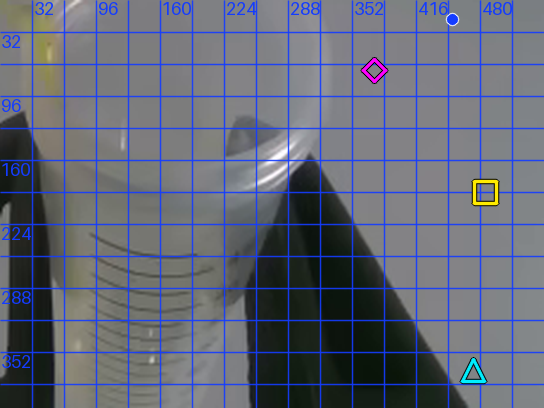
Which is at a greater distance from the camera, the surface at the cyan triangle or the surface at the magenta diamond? the surface at the cyan triangle
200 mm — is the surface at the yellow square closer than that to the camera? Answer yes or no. no
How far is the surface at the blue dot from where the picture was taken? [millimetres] 308 mm
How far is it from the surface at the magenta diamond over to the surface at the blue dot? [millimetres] 33 mm
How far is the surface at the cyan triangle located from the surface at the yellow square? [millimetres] 88 mm
